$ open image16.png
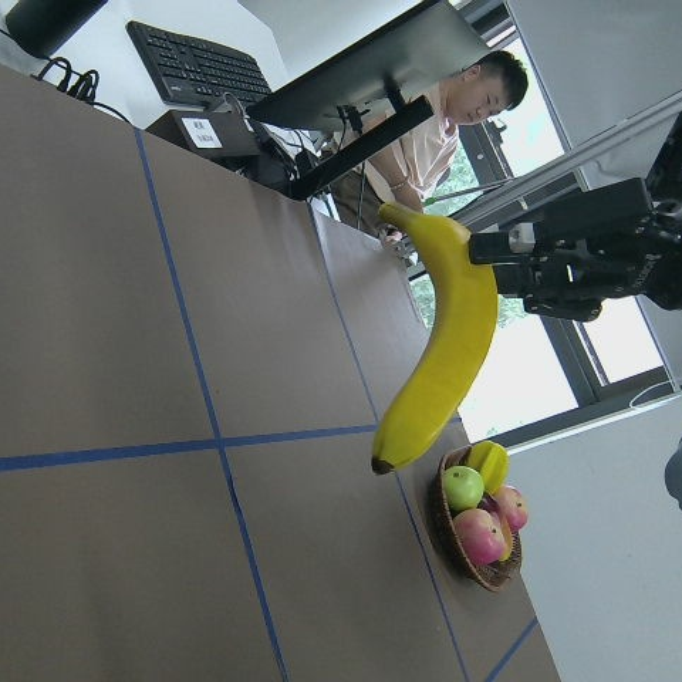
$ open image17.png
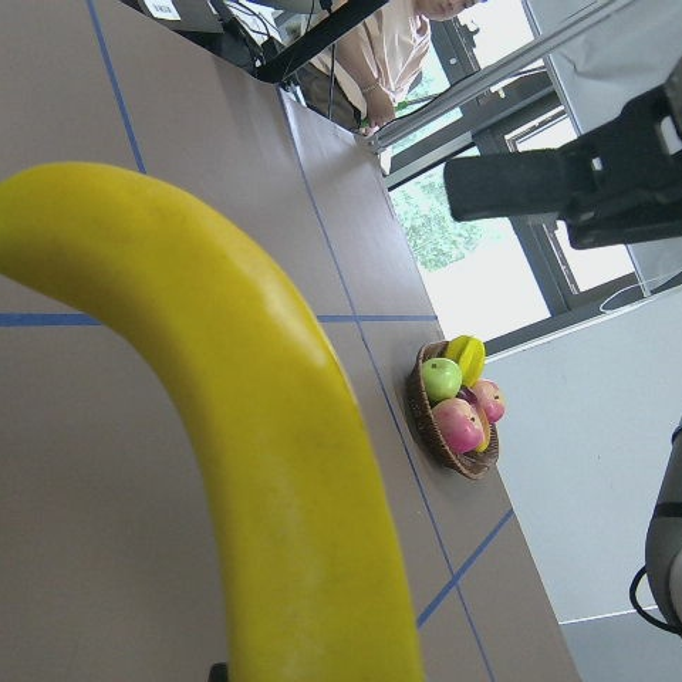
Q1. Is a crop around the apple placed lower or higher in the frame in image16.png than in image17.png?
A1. lower

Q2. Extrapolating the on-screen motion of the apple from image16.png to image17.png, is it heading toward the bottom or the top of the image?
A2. the top

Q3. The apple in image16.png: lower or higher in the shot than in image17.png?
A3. lower

